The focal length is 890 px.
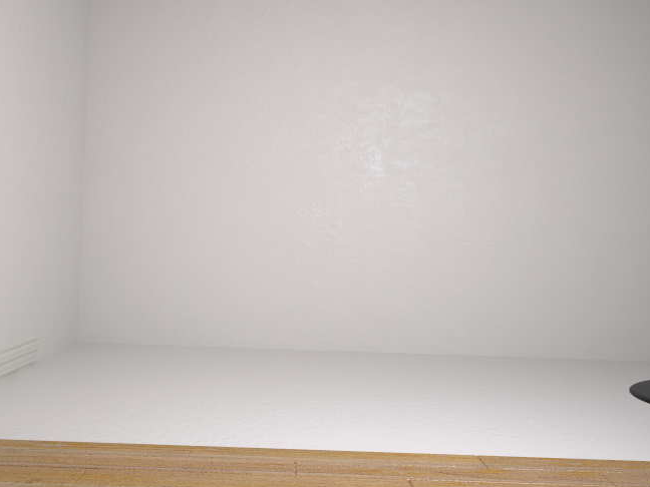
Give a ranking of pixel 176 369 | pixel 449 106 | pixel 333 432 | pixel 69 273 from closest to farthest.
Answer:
pixel 333 432 < pixel 176 369 < pixel 69 273 < pixel 449 106

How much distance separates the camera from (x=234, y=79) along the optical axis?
7413mm

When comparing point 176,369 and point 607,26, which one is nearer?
point 176,369

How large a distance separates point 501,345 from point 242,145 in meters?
2.73

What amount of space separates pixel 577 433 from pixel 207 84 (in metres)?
4.37

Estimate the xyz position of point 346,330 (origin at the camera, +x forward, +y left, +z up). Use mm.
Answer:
(7447, -178, -724)

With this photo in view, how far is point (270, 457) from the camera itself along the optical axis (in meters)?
3.58

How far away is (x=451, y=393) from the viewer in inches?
215

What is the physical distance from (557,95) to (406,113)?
1.27 meters

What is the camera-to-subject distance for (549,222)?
7515 millimetres

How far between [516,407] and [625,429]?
0.67 metres

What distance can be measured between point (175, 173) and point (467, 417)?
368 cm

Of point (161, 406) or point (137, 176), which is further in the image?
point (137, 176)

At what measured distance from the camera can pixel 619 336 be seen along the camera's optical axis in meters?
7.53

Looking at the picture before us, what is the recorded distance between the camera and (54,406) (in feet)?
14.9

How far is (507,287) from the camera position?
7.50 m

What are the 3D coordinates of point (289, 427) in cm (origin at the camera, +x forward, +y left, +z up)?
(424, 17, -88)

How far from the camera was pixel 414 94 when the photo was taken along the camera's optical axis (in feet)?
24.5

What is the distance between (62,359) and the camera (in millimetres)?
6291

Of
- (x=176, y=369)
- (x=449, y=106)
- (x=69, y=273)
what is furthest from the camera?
(x=449, y=106)

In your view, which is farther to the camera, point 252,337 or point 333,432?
point 252,337

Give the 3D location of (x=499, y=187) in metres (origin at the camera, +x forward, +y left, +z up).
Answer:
(7.50, -1.45, 0.47)

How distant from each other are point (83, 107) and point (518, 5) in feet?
12.2
